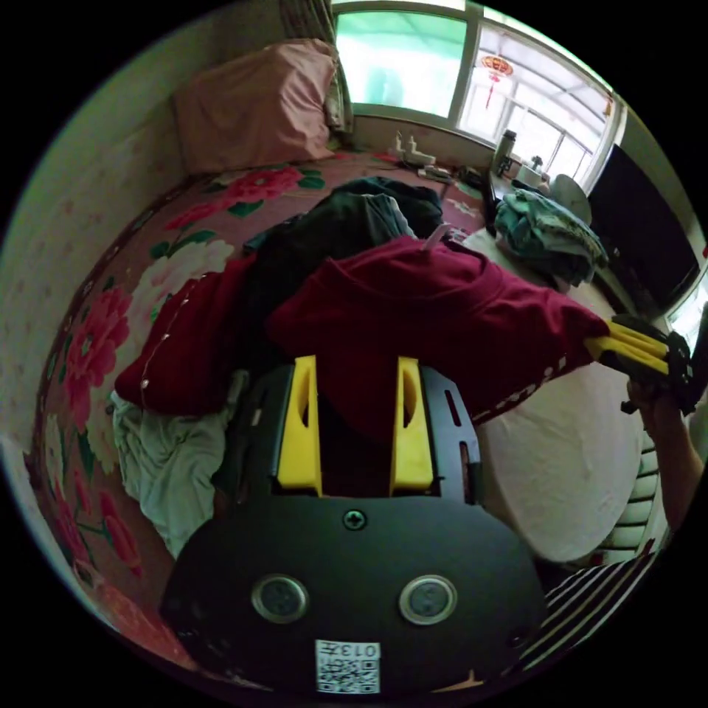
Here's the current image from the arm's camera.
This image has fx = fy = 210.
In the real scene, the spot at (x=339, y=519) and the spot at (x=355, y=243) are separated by 43 centimeters, point to point.
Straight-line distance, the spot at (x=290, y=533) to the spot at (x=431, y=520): 4 centimeters.
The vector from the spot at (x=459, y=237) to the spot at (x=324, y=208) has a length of 50 centimeters.
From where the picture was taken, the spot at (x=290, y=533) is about 4 centimeters away.
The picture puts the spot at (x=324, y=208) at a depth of 40 centimeters.
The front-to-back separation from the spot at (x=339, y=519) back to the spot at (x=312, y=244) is 33 centimeters.
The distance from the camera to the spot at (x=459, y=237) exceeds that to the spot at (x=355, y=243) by 24 centimeters.
